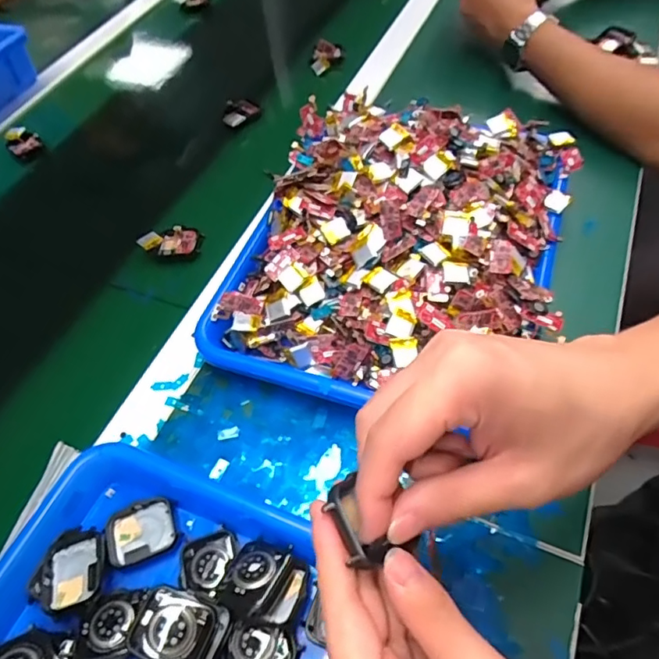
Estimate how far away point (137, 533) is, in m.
0.335
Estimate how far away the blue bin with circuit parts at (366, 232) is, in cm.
44.2
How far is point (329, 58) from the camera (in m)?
0.672
